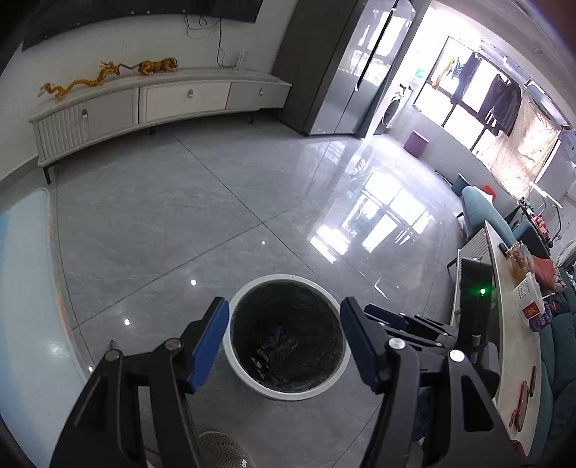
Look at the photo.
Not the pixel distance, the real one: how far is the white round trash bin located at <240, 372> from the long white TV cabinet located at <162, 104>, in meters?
About 1.324 m apart.
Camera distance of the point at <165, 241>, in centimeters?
About 70.2 cm from the camera.
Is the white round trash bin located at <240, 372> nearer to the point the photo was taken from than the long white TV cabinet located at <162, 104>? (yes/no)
Yes.
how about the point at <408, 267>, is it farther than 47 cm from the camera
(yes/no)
Yes.
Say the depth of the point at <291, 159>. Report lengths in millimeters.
About 1355 mm from the camera.
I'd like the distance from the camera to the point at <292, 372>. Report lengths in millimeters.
About 472 mm from the camera.
